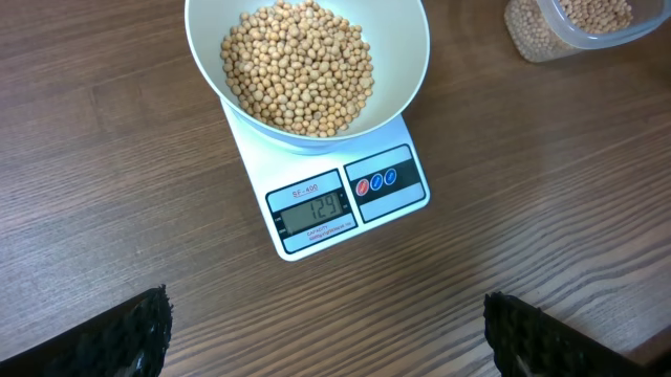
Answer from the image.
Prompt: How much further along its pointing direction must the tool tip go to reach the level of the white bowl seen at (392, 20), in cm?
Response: 23.5 cm

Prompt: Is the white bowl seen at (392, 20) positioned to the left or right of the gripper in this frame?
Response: right

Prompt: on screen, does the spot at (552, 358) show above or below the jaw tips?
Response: below

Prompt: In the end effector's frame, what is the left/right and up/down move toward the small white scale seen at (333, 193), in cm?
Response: left 0.2 cm, then down 6.3 cm

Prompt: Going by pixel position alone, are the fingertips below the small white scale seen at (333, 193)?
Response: yes

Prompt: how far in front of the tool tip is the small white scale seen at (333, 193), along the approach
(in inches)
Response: 7.7 in

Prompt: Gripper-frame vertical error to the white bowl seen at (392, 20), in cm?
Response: up 7.4 cm

